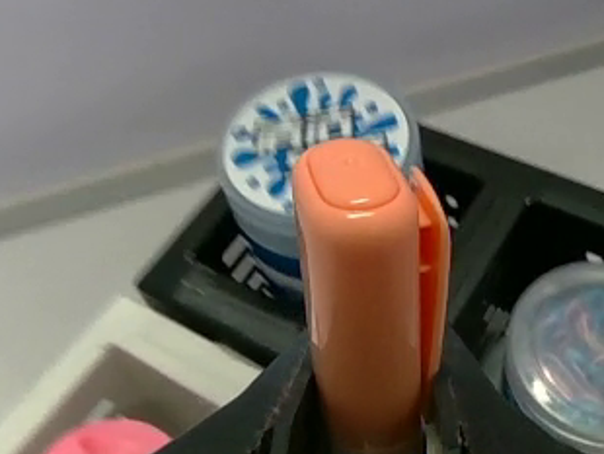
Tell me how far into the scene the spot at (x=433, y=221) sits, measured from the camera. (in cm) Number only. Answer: 10.4
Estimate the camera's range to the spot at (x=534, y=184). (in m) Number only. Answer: 0.257
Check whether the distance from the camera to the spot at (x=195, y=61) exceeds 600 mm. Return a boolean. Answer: False
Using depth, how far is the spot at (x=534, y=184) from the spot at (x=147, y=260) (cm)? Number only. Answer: 24.6
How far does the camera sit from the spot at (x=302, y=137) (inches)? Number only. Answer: 9.5
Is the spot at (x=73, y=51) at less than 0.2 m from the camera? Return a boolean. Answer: False
